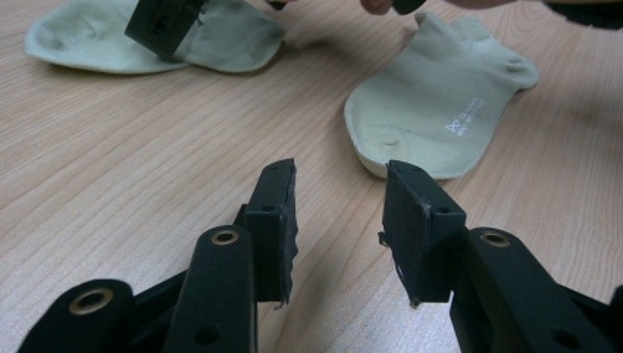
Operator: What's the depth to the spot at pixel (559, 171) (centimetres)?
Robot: 18.0 cm
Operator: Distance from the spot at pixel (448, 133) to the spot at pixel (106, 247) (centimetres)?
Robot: 17.3 cm
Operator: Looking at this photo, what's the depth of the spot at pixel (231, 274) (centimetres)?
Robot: 6.0 cm
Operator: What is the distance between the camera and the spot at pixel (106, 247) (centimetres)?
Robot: 11.8 cm
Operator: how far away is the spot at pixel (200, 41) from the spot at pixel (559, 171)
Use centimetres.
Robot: 21.8 cm
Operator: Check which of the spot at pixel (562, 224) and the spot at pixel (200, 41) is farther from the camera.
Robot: the spot at pixel (200, 41)
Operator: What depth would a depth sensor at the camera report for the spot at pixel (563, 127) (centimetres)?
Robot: 20.4 cm
